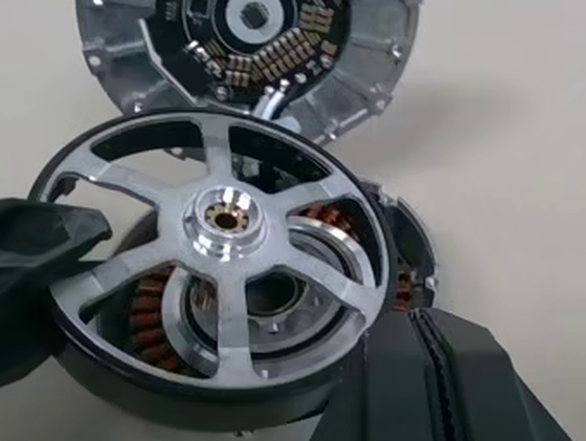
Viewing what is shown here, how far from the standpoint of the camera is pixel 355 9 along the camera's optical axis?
189 mm

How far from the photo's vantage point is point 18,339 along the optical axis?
12.0 centimetres

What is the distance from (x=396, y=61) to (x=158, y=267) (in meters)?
0.106

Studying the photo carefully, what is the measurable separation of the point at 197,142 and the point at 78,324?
0.063m

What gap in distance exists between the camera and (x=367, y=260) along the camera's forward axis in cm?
13.9

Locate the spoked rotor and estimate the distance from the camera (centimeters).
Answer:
(232, 268), 13.1 centimeters

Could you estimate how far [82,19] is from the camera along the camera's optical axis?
0.576 feet

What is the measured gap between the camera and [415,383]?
0.071m

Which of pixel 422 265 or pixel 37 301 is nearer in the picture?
pixel 37 301

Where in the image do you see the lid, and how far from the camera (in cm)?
(242, 7), 18.6 cm

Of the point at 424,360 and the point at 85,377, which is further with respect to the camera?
the point at 85,377

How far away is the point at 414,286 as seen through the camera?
6.04 inches

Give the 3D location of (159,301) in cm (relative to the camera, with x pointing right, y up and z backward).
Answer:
(-2.7, -1.7, -14.4)

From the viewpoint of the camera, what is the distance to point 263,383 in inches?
4.63

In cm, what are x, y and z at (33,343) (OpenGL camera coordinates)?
(-4.5, -2.2, -12.2)

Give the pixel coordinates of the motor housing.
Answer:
(407,268)

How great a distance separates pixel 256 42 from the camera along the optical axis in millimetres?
192

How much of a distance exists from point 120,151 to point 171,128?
13 millimetres

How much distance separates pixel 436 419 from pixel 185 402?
0.193 feet
